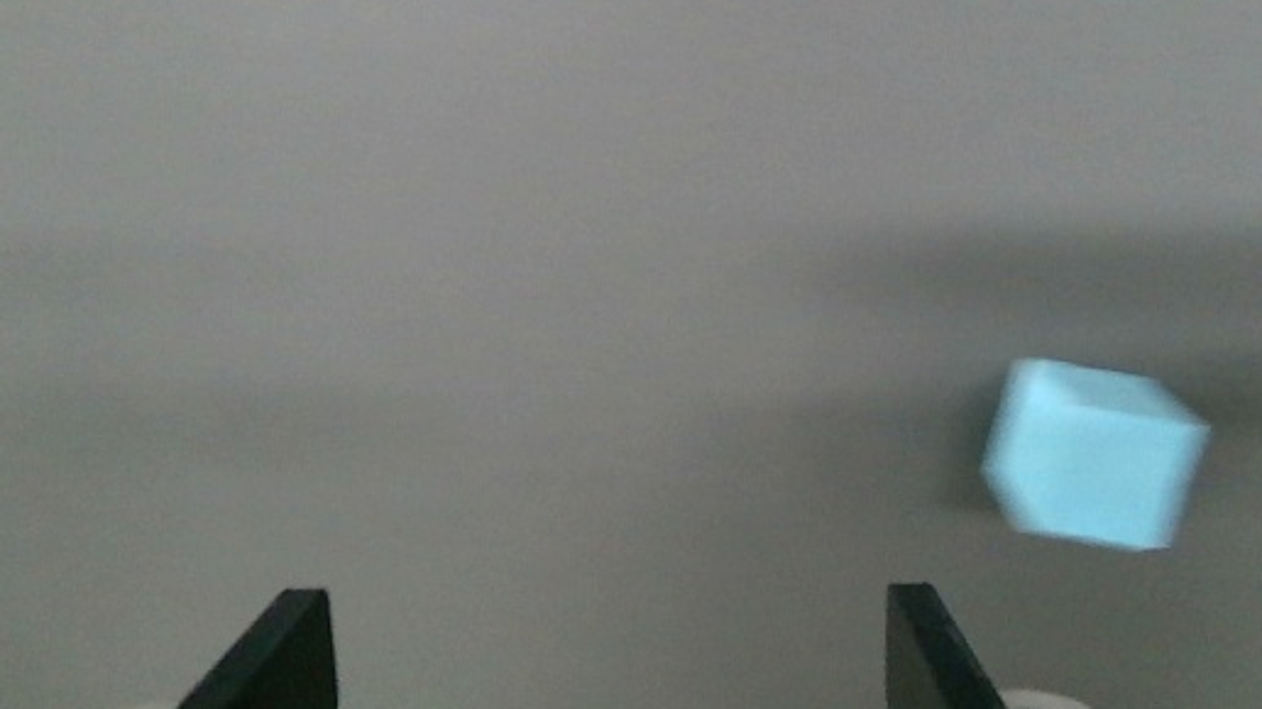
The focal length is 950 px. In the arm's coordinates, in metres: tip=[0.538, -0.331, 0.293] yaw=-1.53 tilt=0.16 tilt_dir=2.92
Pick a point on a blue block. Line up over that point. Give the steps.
Blue block: pixel (1092, 455)
Spot straight below the gripper: (678, 266)
Offset right in the image ≈ 0.178 m
Offset up in the image ≈ -0.070 m
Image right, in the arm's axes = (cos(yaw), sin(yaw)) = (cos(-1.53), sin(-1.53)) = (0.041, -0.999)
Image up, in the arm's axes = (-sin(yaw), cos(yaw)) = (0.999, 0.041)
Move = offset right * image right + offset up * image up = 0.178 * (0.041, -0.999) + (-0.070) * (0.999, 0.041) = (-0.063, -0.181) m
New position = tip + move = (0.538, -0.331) + (-0.063, -0.181) = (0.475, -0.512) m
Distance to move = sqrt((-0.063)^2 + (-0.181)^2) = 0.192 m
Lined up to begin with (within 0.02 m)? 0.192 >= 0.02, so no
